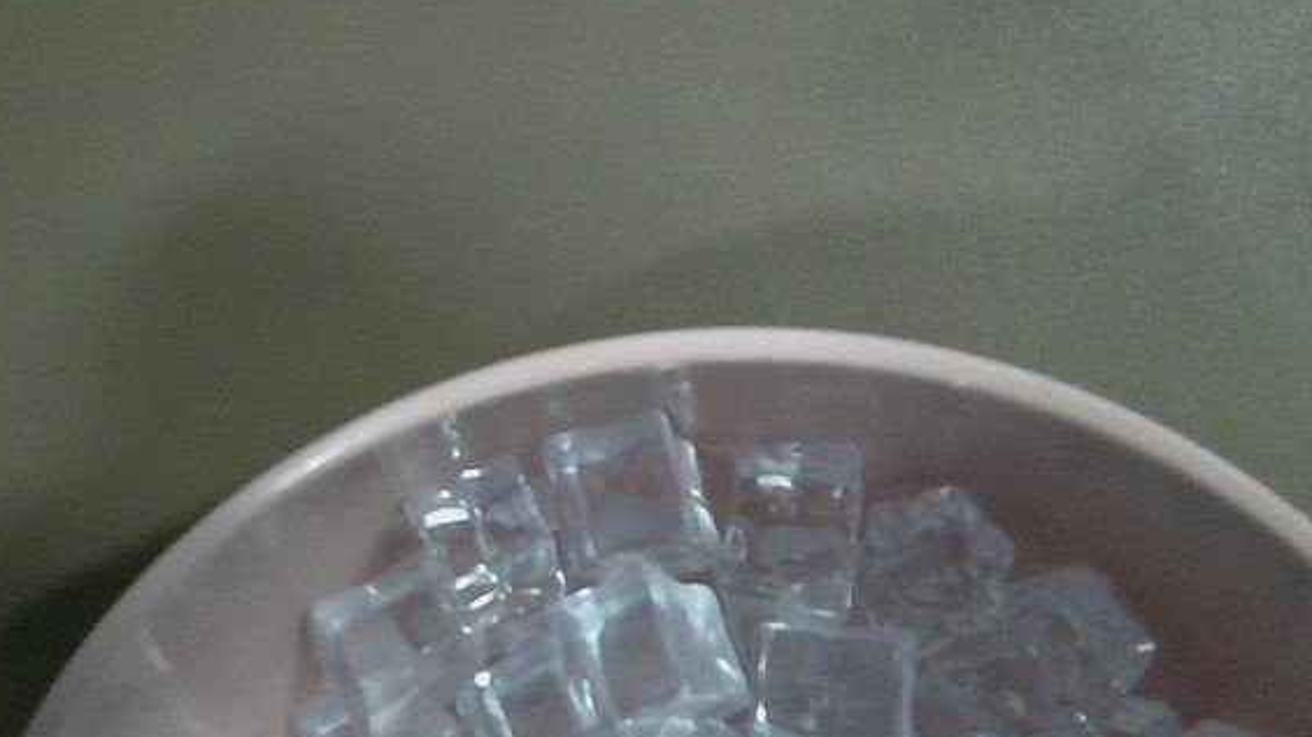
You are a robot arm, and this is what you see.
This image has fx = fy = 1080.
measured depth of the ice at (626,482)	0.164 metres
